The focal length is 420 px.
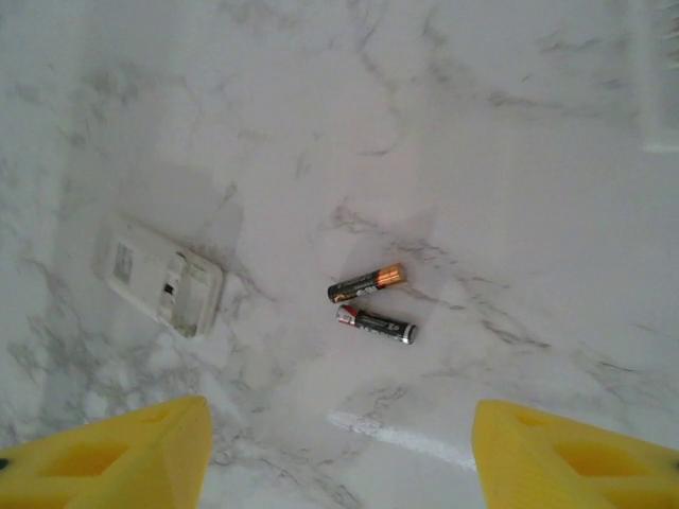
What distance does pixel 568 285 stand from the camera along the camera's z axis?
177 mm

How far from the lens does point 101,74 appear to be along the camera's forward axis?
34.5 cm

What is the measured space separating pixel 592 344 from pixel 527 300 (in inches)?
1.19

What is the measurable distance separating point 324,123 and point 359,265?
0.08 metres

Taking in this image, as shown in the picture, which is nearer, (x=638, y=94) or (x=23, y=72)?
(x=638, y=94)

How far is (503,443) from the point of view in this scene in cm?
7.7

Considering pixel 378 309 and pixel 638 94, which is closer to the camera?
pixel 638 94

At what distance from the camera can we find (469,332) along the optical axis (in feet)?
0.65

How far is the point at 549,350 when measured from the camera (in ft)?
0.59

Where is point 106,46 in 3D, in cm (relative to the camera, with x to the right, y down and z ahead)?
(-19.2, -17.5, 34.1)

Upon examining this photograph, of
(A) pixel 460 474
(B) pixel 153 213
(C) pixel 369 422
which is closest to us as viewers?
(A) pixel 460 474

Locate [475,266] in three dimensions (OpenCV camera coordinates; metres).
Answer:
(0.064, 0.004, 0.196)

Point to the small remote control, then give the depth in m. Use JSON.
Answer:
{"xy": [159, 278], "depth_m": 0.281}

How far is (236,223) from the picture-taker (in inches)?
10.65

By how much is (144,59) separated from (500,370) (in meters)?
0.33

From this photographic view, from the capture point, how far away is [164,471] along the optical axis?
0.07m

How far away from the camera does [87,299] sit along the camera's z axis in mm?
355

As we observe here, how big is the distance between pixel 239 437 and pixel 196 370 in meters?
0.06
